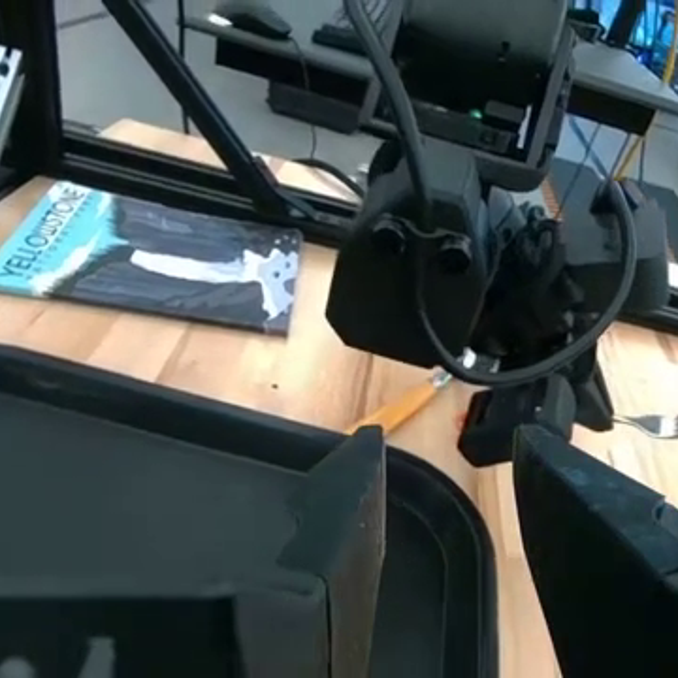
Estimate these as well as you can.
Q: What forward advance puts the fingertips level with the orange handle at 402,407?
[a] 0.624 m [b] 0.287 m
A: [b] 0.287 m
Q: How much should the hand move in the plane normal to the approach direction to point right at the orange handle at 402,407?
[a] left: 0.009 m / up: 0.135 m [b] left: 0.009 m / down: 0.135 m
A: [b] left: 0.009 m / down: 0.135 m
